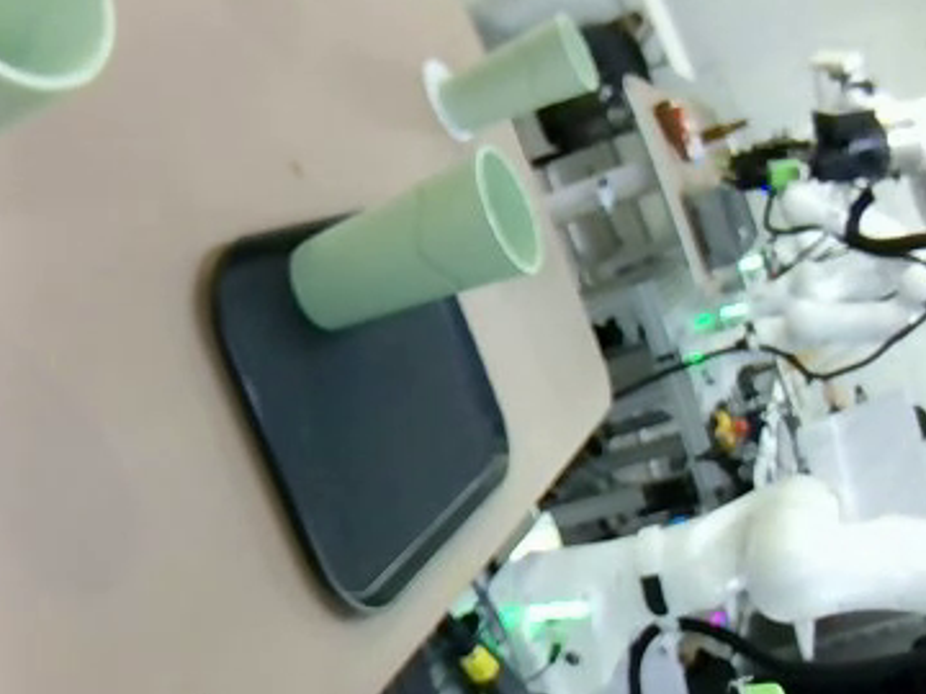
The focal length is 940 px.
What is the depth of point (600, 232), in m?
2.972
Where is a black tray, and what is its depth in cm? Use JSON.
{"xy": [374, 417], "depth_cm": 69.4}
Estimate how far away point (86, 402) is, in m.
0.458
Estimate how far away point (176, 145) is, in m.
0.580
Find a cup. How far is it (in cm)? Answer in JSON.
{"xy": [461, 230], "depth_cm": 56.4}
